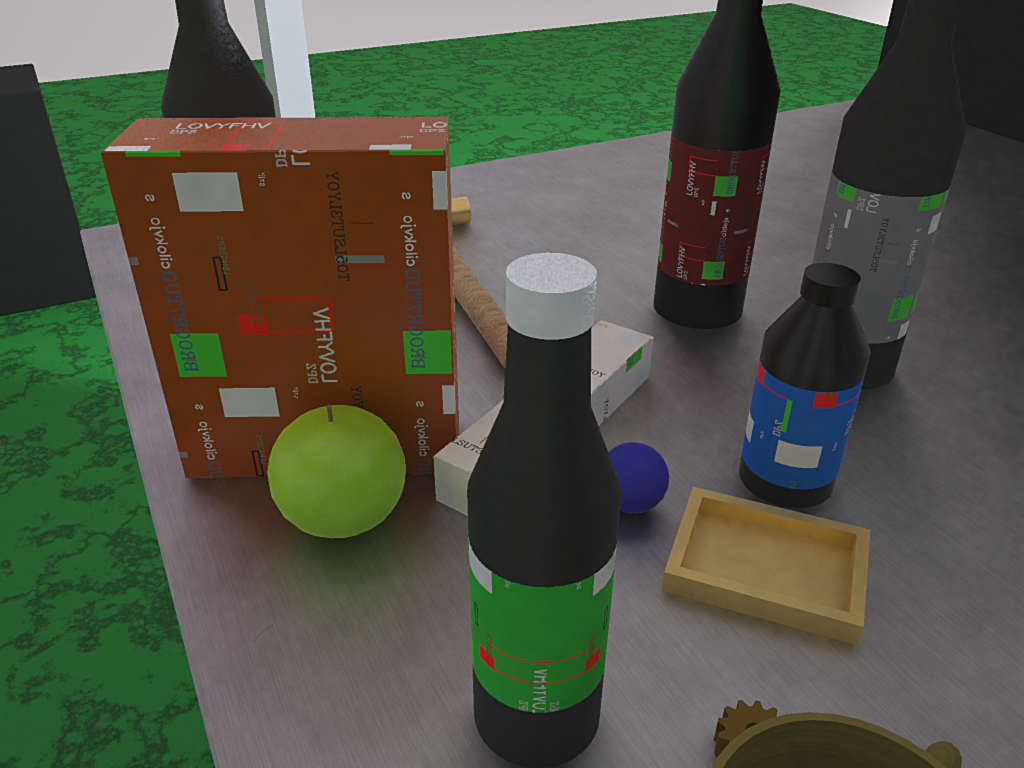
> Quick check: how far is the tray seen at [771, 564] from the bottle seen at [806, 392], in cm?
roughly 9.9cm
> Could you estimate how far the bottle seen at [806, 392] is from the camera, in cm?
Its depth is about 49.1cm.
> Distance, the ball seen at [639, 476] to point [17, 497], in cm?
approx 157.9cm
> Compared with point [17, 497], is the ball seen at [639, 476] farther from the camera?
Nope
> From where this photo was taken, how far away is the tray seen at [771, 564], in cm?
That's 49.2cm.
